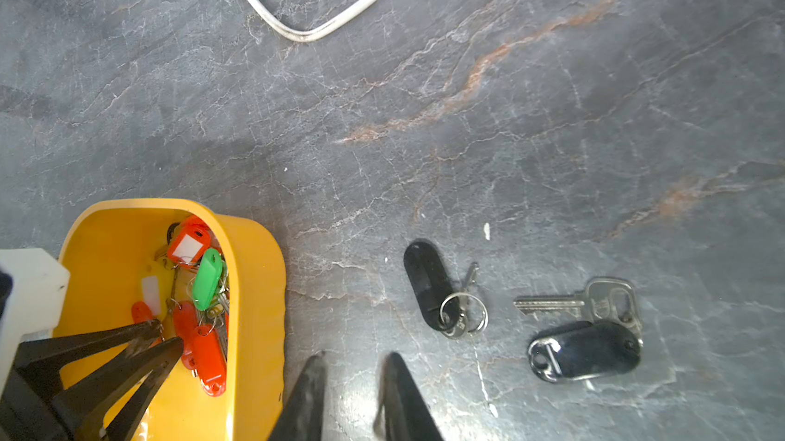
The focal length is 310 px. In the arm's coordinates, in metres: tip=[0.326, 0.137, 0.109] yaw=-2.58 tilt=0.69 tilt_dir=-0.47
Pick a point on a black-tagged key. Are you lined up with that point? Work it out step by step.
Black-tagged key: pixel (428, 283)
Where the gripper would land if lowered vertically: (421, 294)
Error right in the image ~ 0.004 m
Error up in the image ~ 0.007 m
Image right, in the arm's axes = (cos(yaw), sin(yaw)) = (cos(-2.58), sin(-2.58)) = (-0.846, -0.533)
Image up, in the arm's axes = (-sin(yaw), cos(yaw)) = (0.533, -0.846)
Move = error right * image right + error up * image up = 0.004 * (-0.846, -0.533) + 0.007 * (0.533, -0.846) = (0.000, -0.008) m
Target = tip + move = (0.326, 0.137) + (0.000, -0.008) = (0.326, 0.129) m
Distance to move = sqrt(0.000**2 + (-0.008)**2) = 0.008 m
Lined up (within 0.02 m)? 0.008 < 0.02, so yes
